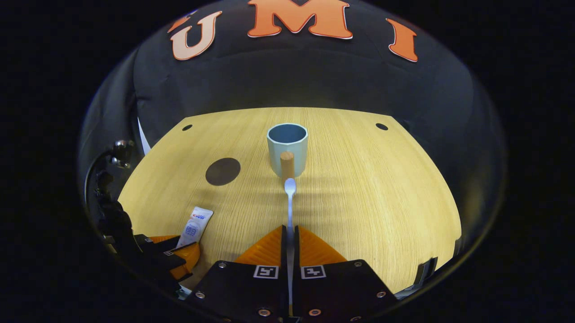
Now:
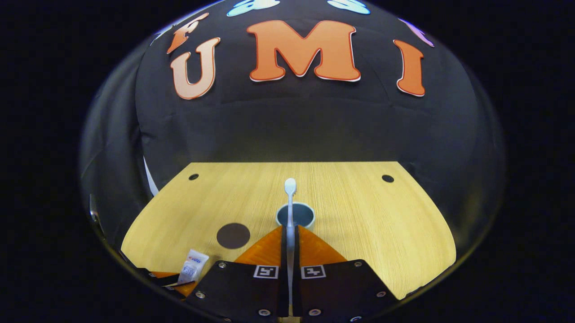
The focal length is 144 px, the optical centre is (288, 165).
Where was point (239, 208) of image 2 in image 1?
[230, 145]
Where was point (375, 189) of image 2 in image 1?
[370, 133]
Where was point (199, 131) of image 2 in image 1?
[194, 85]
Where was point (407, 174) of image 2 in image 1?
[401, 127]
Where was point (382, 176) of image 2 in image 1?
[376, 124]
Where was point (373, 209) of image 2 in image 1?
[367, 149]
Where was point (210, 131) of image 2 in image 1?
[206, 84]
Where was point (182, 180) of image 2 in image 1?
[175, 132]
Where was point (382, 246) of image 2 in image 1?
[380, 183]
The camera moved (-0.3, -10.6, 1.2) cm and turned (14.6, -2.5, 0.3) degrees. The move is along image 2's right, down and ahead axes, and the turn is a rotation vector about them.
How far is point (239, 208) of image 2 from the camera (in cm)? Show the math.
In image 1: (230, 145)
Lens distortion: too large to triangulate
Estimated depth ≈ 39.1 cm
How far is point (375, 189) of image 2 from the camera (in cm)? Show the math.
In image 1: (370, 133)
Lens distortion: too large to triangulate
Estimated depth ≈ 42.0 cm
